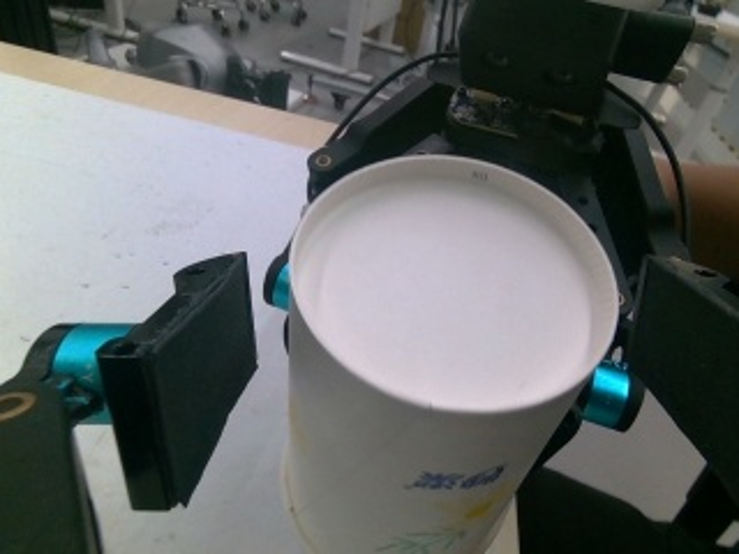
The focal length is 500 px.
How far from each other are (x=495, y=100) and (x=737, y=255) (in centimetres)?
20.5

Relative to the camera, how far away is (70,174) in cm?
35.5

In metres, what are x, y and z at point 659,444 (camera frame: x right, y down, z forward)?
(0.596, 0.344, 0.992)

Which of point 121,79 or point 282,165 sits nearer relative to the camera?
point 282,165

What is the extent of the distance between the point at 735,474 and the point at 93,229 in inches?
13.12

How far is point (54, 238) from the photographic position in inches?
11.85

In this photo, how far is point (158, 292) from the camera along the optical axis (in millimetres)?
282

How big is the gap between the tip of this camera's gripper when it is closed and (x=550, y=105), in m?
0.080

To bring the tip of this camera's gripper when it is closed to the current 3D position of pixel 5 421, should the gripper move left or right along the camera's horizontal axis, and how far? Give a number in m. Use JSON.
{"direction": "left", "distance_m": 0.057}

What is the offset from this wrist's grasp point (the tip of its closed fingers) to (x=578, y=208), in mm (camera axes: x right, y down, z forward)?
(46, -28, 33)

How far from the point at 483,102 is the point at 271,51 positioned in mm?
2805

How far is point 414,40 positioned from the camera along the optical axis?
10.166 feet

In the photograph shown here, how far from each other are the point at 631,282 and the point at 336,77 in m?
2.539

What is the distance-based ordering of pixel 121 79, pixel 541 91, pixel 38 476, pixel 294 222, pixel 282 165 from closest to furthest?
pixel 38 476
pixel 541 91
pixel 294 222
pixel 282 165
pixel 121 79

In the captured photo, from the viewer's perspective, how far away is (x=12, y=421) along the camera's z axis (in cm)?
5.9

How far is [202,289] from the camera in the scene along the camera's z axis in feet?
0.281

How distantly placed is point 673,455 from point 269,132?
39.22 inches

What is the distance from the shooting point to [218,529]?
0.190 m

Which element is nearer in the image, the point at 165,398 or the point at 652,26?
the point at 165,398

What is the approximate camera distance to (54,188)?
33.9 cm

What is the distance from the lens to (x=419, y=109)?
164 mm

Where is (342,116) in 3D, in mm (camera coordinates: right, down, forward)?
(-110, -684, 2143)

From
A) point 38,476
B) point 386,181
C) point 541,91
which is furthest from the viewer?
point 541,91

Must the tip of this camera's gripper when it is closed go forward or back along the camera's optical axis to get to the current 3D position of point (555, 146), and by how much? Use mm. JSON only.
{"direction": "forward", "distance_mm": 36}

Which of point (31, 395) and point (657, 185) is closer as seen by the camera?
point (31, 395)

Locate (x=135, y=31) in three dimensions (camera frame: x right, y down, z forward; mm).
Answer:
(-1110, -1170, 2430)

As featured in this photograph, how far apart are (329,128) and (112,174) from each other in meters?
0.233
